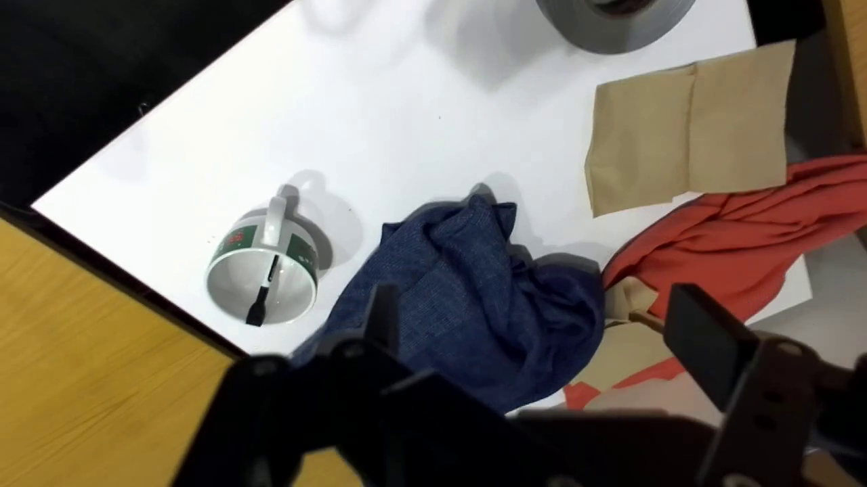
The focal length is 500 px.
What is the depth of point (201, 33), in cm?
119.3
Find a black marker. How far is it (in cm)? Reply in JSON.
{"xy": [258, 307], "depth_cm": 60.5}
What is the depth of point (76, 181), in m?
0.54
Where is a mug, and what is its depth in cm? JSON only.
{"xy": [234, 281], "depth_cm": 60.4}
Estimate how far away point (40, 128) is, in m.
1.28
